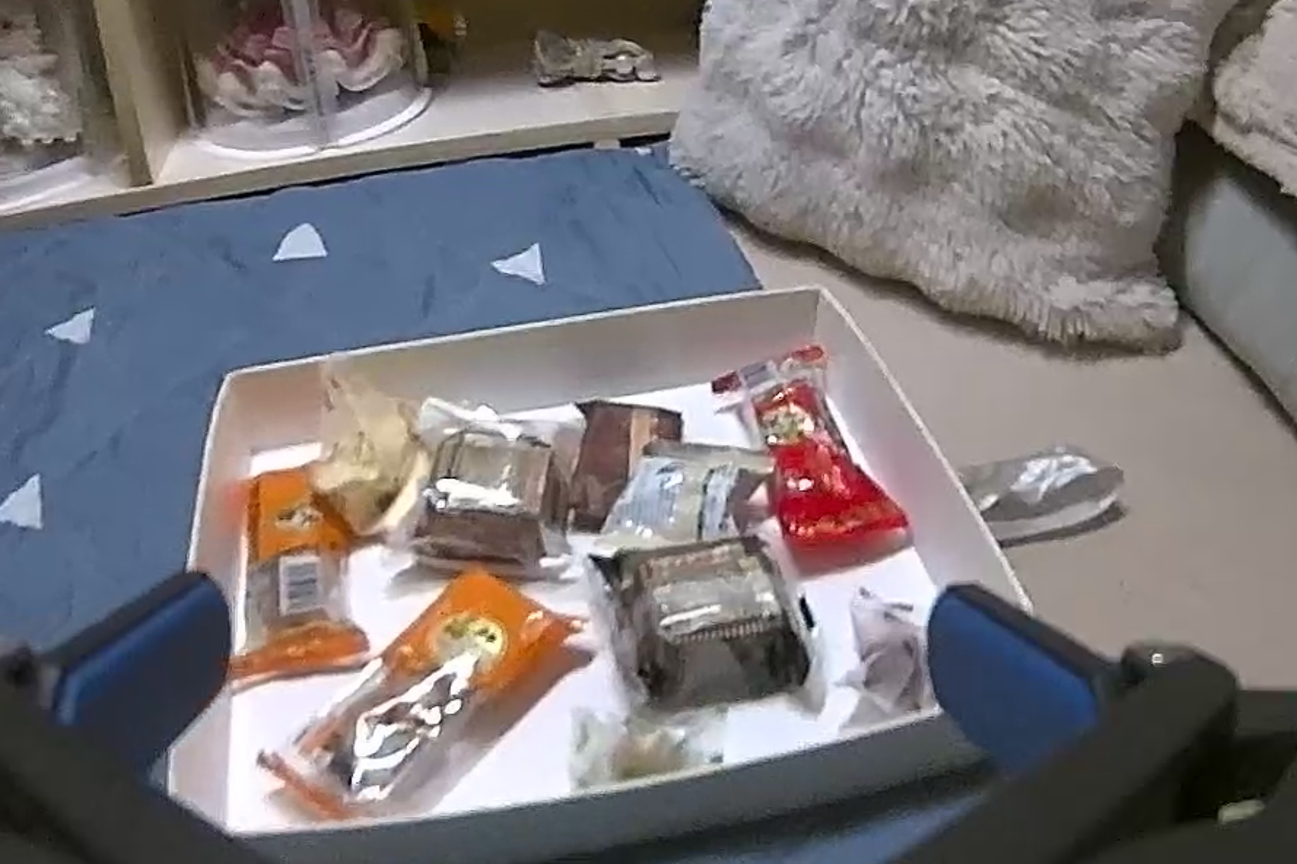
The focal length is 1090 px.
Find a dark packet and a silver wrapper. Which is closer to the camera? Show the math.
Dark packet: at (706, 612), depth ≈ 40.2 cm
Silver wrapper: at (1046, 486), depth ≈ 50.4 cm
Depths: 40.2 < 50.4
Answer: dark packet
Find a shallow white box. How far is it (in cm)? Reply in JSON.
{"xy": [276, 388], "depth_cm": 53.9}
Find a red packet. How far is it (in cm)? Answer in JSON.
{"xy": [813, 466], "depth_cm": 48.0}
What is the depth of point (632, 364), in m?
0.57
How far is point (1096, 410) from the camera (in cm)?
56.6
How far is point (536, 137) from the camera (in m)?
0.81
